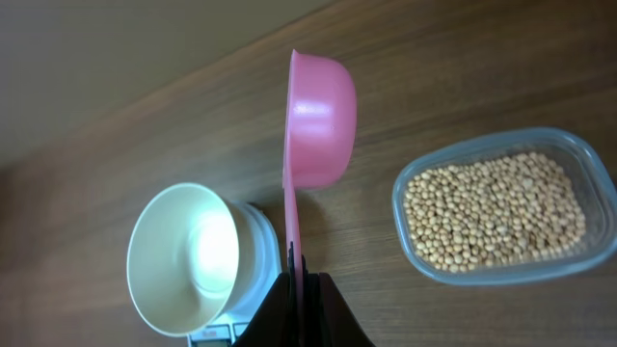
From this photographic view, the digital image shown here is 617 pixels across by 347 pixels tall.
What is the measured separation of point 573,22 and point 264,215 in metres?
0.410

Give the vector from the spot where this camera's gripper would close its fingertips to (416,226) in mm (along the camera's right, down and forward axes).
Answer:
(102, 14, 188)

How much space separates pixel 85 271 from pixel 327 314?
2.196ft

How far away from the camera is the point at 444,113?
0.362m

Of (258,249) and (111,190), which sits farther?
(111,190)

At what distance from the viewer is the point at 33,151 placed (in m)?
0.742

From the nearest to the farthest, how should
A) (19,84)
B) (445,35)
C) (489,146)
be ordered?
1. (489,146)
2. (445,35)
3. (19,84)

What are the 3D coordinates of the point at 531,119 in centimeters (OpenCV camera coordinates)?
(23.7, -5.7, 32.4)

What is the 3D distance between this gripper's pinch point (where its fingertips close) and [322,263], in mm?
301

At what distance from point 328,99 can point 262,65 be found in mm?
393

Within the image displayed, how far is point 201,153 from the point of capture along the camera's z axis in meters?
0.512

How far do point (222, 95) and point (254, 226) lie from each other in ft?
0.813

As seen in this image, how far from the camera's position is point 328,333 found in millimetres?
60

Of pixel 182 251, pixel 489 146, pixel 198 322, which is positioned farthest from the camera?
pixel 182 251

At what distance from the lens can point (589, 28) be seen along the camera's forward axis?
31.9cm

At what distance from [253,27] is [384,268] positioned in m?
0.404

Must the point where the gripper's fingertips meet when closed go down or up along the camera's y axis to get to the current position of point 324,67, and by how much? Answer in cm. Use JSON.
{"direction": "up", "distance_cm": 8.4}

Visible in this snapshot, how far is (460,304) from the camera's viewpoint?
314mm

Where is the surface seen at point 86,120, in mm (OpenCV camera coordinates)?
(-464, -113, 656)

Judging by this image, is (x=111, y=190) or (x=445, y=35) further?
(x=111, y=190)

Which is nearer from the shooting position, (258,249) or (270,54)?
(258,249)

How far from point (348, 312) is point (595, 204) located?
0.911 feet

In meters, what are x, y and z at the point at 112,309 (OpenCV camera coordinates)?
(-0.325, 0.230, 0.521)

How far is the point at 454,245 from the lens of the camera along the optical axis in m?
0.271

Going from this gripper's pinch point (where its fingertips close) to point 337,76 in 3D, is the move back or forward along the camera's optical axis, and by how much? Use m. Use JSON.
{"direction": "forward", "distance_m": 0.048}

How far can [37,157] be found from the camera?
0.740 m

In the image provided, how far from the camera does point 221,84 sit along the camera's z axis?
52.8cm
